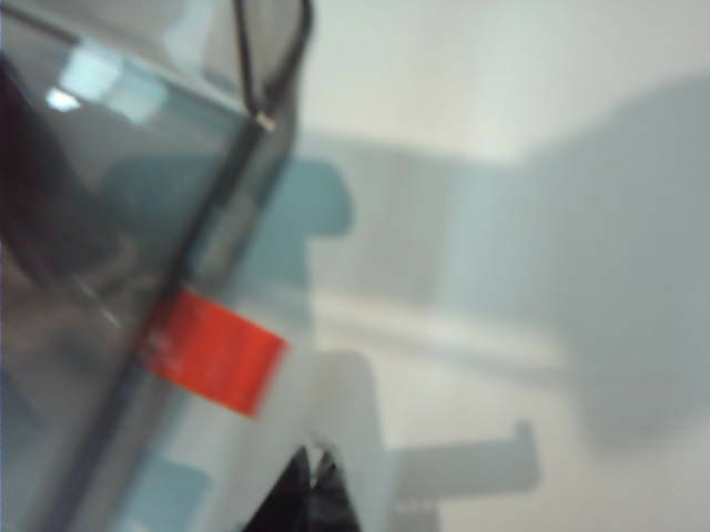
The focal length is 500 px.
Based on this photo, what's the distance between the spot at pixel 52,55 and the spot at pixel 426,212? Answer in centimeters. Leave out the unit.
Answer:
15.1
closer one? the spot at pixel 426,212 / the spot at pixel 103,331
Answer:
spot at pixel 103,331
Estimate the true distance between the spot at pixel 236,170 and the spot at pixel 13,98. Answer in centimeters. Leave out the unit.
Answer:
8.3
